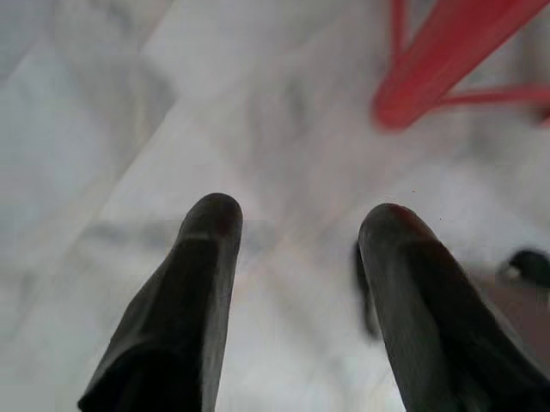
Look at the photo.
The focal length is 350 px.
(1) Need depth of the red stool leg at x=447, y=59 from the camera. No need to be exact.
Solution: 16 inches
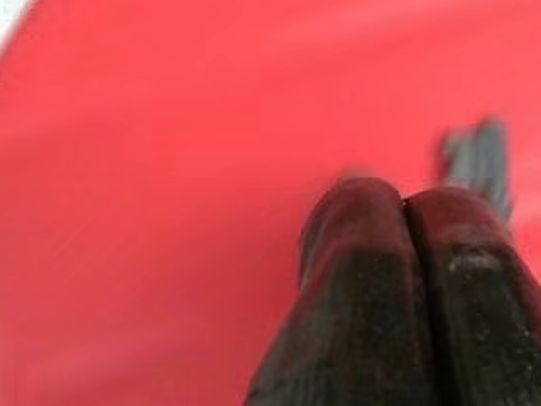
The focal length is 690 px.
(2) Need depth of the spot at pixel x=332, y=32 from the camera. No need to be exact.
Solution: 5 inches
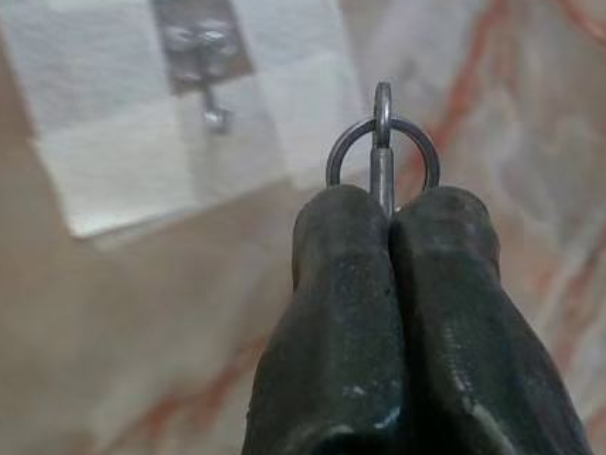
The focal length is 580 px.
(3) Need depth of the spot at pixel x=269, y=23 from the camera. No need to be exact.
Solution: 6 inches
